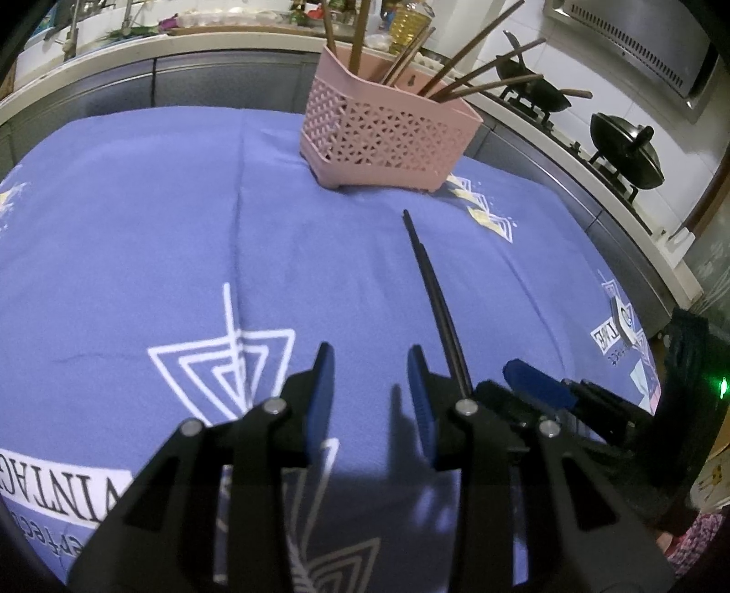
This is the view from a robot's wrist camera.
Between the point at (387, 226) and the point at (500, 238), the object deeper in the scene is the point at (500, 238).
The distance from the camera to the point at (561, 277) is 0.310m.
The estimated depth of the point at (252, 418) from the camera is 0.072m.
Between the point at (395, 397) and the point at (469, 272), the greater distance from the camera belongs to the point at (469, 272).
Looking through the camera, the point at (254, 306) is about 0.148m away.
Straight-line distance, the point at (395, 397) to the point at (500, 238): 0.237m.
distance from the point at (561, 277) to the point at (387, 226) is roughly 0.254m
